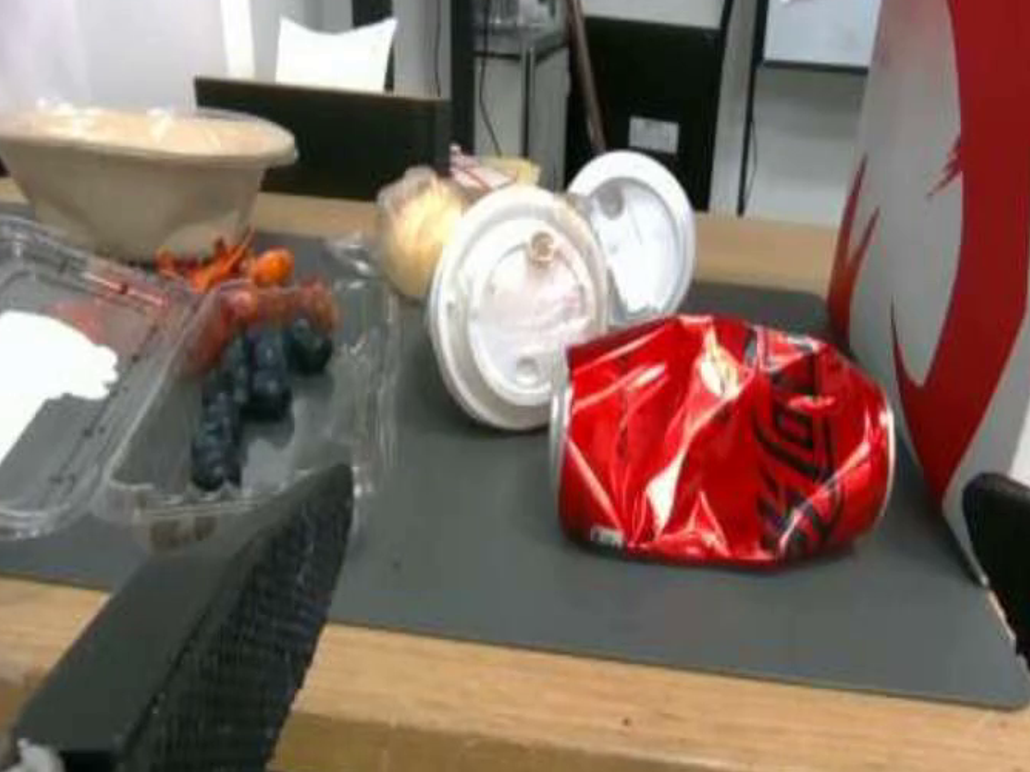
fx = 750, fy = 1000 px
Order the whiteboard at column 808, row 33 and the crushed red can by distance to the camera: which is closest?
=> the crushed red can
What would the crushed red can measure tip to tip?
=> 0.14 m
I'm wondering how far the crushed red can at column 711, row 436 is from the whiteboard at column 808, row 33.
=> 2.30 m
